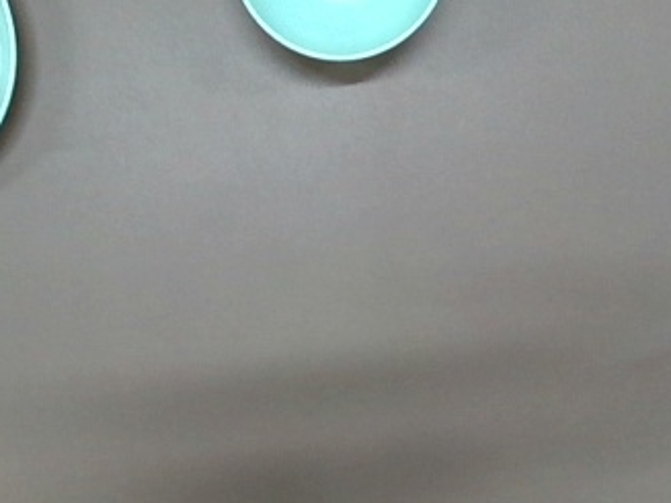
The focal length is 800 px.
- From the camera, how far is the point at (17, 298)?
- Roughly 54.9 centimetres.
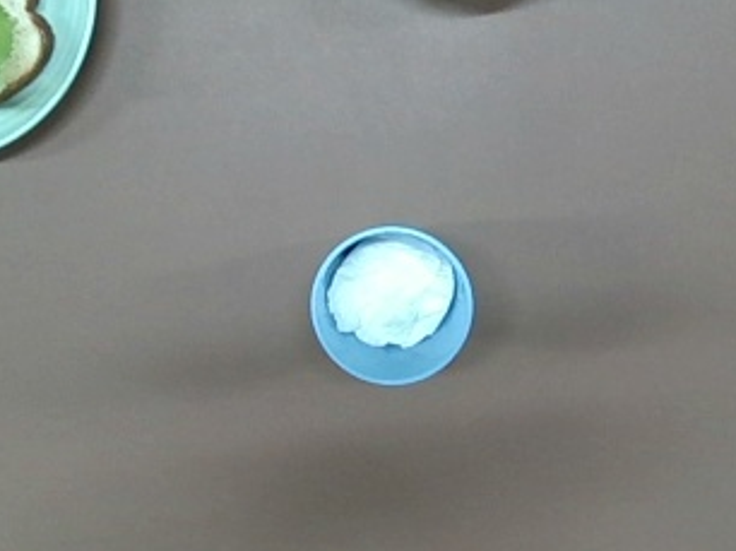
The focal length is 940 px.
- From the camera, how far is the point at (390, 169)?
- Roughly 54.3 centimetres.
